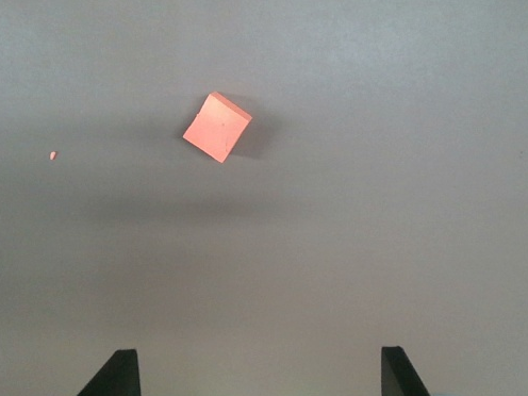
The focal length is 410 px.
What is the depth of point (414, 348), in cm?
66.9
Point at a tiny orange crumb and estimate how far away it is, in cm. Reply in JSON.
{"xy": [52, 155], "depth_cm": 57.6}
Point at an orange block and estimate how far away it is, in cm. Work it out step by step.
Location: (217, 127)
Endpoints: (202, 150), (232, 102)
Apparent size = √((232 - 202)² + (150 - 102)²) = 57 px
Real size ≈ 7.0 cm
Distance = focal length × real size / apparent size = 410 × 7.0 / 57 = 50.4 cm
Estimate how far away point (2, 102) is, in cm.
55.4
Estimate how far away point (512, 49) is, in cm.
53.2
